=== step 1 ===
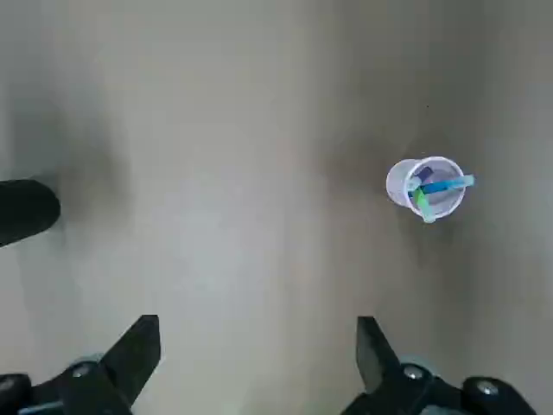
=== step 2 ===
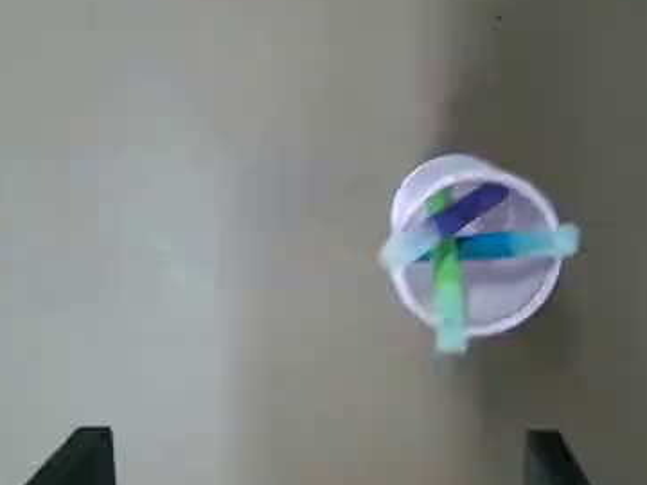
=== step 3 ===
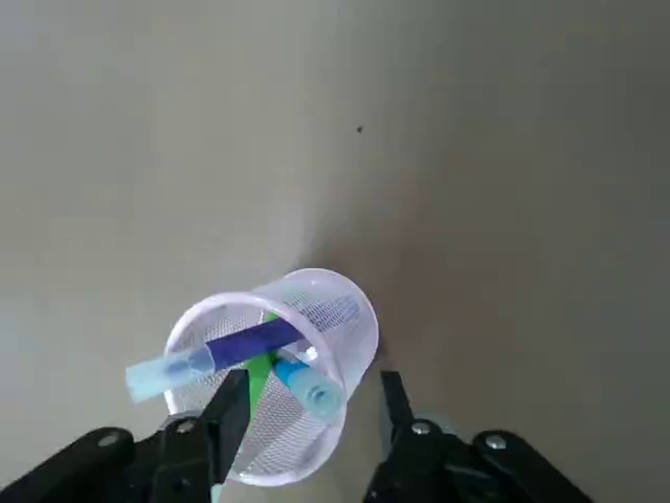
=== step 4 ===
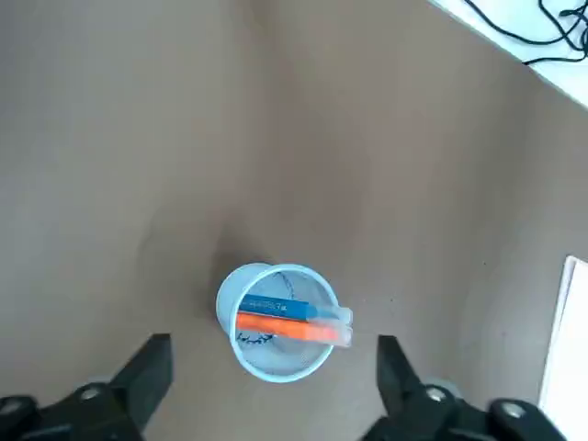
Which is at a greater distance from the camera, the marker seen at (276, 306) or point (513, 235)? That would be point (513, 235).
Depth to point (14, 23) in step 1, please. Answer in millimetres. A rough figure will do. 538 mm or so.
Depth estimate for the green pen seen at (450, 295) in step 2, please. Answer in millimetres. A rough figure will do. It's roughly 374 mm from the lens.
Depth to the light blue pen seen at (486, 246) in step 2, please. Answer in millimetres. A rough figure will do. Looks like 379 mm.
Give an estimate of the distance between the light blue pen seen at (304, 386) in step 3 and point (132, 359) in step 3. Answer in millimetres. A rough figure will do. It comes to 213 mm.
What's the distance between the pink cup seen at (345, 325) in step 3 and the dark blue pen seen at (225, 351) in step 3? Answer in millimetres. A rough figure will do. About 60 mm apart.
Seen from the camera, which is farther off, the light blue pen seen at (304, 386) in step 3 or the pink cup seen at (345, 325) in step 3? Farther: the pink cup
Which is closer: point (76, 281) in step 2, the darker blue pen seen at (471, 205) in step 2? Should be the darker blue pen seen at (471, 205) in step 2.
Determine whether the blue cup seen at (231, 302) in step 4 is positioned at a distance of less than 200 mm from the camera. Nope.
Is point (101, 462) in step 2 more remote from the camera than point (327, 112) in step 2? Nope.
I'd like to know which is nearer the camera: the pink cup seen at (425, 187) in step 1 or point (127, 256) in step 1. The pink cup seen at (425, 187) in step 1 is closer to the camera.
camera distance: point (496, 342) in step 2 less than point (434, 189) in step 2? Nope.
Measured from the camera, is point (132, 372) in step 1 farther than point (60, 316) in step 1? Nope.
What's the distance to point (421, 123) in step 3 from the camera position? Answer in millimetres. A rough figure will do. The depth is 235 mm.
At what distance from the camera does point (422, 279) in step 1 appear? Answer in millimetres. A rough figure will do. It's about 613 mm away.
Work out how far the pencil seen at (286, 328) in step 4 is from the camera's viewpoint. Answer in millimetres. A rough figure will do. 274 mm.
